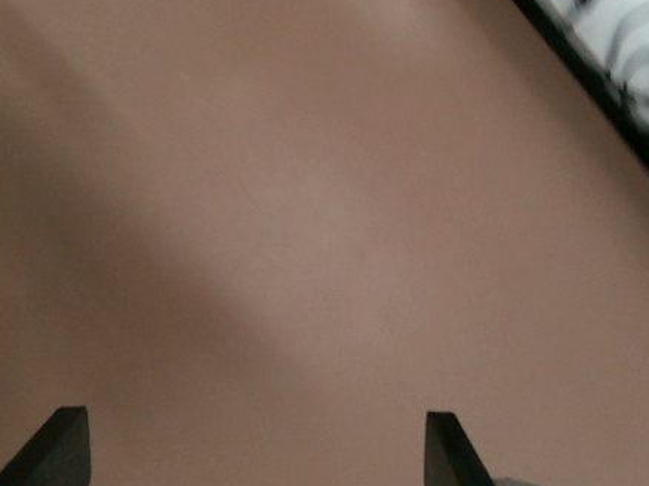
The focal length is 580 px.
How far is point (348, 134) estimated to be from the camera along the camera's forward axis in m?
0.49

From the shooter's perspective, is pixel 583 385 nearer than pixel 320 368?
No

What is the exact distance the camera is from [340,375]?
49.7 cm

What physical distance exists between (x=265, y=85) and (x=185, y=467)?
328 millimetres

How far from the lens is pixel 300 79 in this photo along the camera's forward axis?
486mm

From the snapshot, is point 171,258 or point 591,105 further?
point 591,105

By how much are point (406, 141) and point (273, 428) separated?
272 millimetres

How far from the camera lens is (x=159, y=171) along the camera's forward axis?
470mm

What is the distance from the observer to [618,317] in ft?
1.76

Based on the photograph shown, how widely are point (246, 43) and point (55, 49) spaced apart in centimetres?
15.7

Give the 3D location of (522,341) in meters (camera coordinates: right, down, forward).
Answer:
(0.175, 0.087, 0.521)

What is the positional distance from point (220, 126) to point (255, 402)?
0.23m

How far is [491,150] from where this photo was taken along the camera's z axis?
0.51m

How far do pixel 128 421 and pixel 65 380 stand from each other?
61 mm

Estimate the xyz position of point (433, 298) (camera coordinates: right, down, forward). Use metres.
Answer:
(0.094, 0.048, 0.508)

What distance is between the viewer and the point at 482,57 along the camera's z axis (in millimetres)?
511

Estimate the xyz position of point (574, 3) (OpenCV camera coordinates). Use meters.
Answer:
(0.225, -0.216, 0.513)

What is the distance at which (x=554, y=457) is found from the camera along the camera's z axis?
528 millimetres

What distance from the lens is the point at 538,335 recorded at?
0.52 meters

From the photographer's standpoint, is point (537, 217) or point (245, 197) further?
point (537, 217)

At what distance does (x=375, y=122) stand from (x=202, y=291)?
0.21 metres
